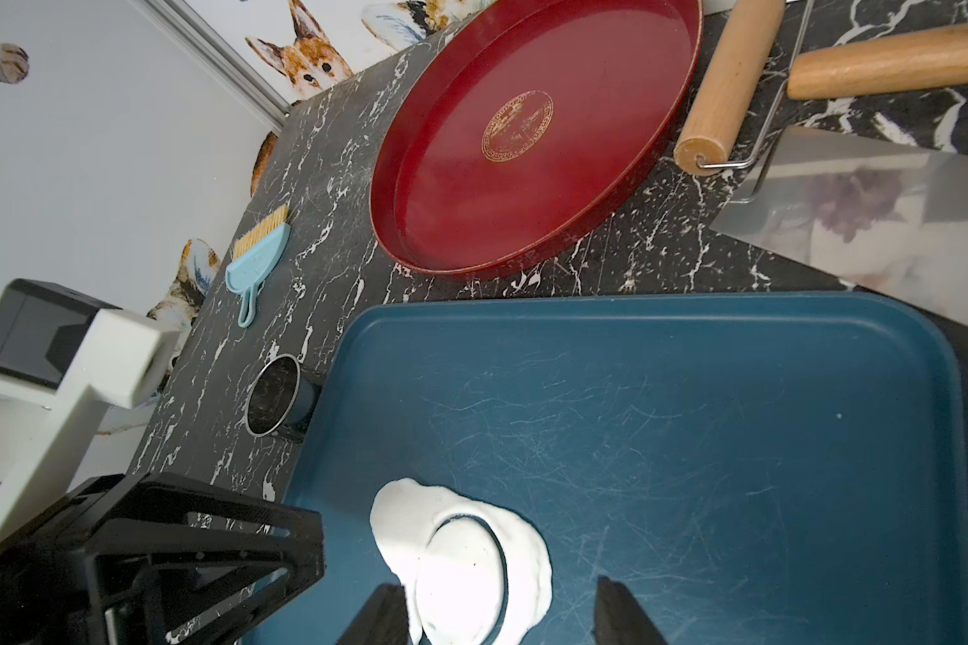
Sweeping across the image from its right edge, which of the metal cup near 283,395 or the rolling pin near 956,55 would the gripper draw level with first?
The rolling pin.
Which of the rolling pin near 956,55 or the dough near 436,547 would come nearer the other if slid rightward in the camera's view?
The dough.
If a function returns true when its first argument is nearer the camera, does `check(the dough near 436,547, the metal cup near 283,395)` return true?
Yes.
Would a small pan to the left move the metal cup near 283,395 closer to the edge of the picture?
No.
